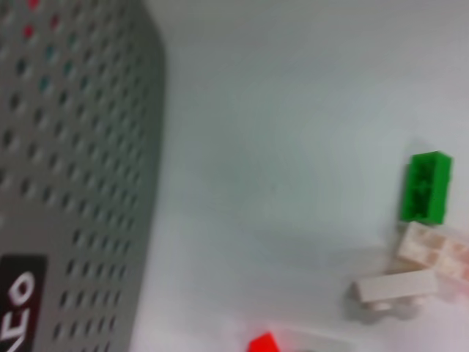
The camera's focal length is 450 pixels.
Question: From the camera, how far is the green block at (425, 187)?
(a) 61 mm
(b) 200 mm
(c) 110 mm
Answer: (b)

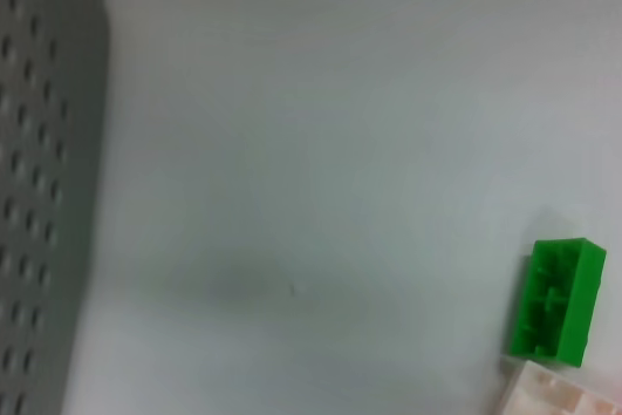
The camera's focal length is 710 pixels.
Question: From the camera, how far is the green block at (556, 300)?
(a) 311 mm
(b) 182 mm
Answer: (b)

